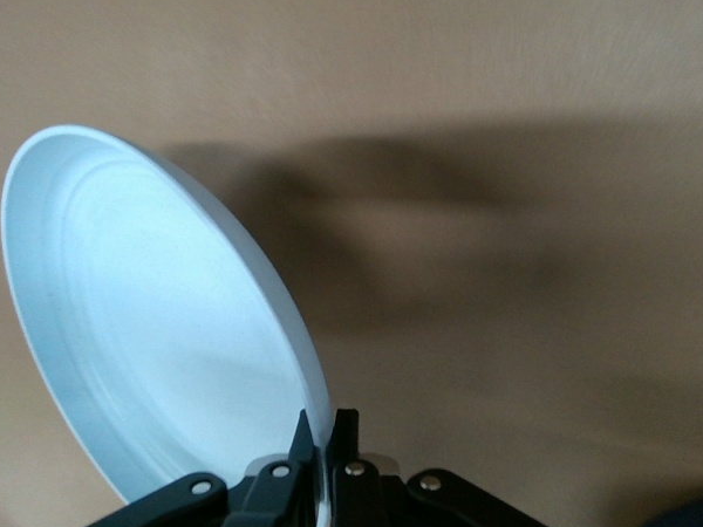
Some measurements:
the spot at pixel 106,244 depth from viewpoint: 21.0 cm.
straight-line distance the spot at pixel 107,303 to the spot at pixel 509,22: 21.8 cm.
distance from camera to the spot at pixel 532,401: 19.3 cm.
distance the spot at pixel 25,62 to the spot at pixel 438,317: 28.6 cm.
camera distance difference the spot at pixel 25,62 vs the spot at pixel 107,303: 4.7 cm.
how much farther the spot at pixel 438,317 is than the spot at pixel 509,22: 4.7 cm.
